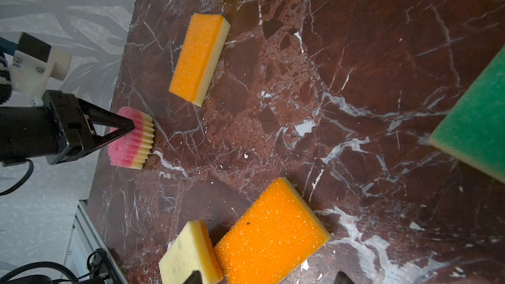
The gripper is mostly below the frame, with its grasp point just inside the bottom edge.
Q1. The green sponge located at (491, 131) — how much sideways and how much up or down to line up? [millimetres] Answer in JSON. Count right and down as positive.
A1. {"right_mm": 129, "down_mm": -57}

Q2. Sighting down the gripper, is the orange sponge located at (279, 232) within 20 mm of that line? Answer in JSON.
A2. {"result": false}

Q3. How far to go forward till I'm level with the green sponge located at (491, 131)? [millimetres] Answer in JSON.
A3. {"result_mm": 47}

